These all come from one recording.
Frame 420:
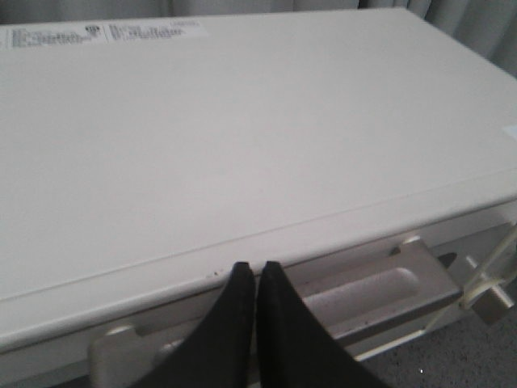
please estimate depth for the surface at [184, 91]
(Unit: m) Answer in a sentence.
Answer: Relative to the camera, the surface at [184, 91] sits at a depth of 0.217 metres.
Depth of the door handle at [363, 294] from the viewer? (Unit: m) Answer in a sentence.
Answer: The depth at the door handle at [363, 294] is 0.139 metres.
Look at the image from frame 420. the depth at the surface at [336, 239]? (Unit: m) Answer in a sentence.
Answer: Along the camera's viewing axis, the surface at [336, 239] is 0.149 metres out.
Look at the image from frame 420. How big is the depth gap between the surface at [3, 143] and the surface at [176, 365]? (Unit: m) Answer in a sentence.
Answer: Compared with the surface at [176, 365], the surface at [3, 143] is farther from the lens by 0.109 metres.
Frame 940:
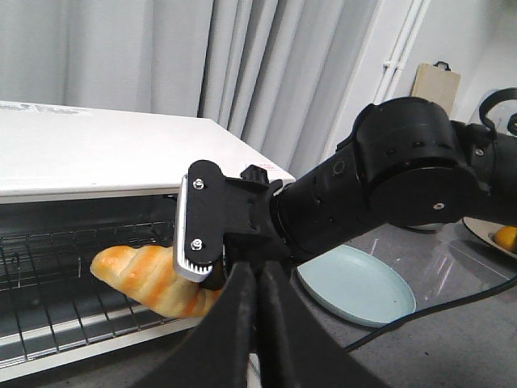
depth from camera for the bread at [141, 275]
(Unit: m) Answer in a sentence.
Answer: The distance between the camera and the bread at [141, 275] comes out to 0.390 metres.
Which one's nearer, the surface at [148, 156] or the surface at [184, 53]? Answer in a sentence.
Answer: Comparing the surface at [148, 156] and the surface at [184, 53], the smaller distance from the camera belongs to the surface at [148, 156].
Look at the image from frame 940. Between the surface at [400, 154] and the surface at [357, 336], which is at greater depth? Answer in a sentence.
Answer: Between the surface at [400, 154] and the surface at [357, 336], the one lying at greater depth is the surface at [357, 336].
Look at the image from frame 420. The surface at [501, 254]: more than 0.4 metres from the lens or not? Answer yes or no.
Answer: no
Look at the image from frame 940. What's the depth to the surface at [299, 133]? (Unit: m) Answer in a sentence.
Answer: The estimated depth of the surface at [299, 133] from the camera is 0.912 metres.
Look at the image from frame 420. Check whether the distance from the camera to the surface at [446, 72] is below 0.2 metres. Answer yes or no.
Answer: no
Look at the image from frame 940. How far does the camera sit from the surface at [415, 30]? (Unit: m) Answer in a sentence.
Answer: The depth of the surface at [415, 30] is 0.987 metres.
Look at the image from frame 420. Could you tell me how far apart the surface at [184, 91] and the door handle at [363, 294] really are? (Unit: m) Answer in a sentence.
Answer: The surface at [184, 91] and the door handle at [363, 294] are 0.141 metres apart.
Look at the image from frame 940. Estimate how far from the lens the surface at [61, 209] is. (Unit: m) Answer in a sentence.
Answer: Along the camera's viewing axis, the surface at [61, 209] is 0.577 metres out.
